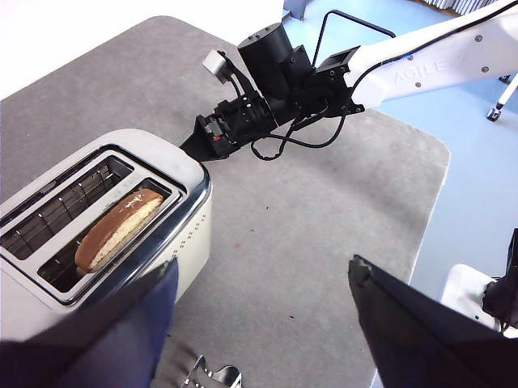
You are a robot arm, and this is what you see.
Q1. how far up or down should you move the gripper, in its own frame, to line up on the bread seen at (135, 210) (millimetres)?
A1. The gripper's vertical error to the bread seen at (135, 210), expressed in its own frame, is 65 millimeters down.

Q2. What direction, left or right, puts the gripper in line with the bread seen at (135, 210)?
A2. Left, no doubt.

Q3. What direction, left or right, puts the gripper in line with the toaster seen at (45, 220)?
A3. Left, no doubt.

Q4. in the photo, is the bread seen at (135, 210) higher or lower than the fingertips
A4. In the photo, the bread seen at (135, 210) appears higher than the fingertips.

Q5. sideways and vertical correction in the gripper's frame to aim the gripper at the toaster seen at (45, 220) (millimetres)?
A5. You'd move 228 millimeters to the left and 88 millimeters down.

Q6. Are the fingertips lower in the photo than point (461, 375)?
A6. No.

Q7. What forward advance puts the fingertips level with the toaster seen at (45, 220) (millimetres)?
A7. 236 millimeters from the fingertips.

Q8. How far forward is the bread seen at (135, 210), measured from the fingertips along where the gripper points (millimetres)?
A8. Approx. 207 millimeters.

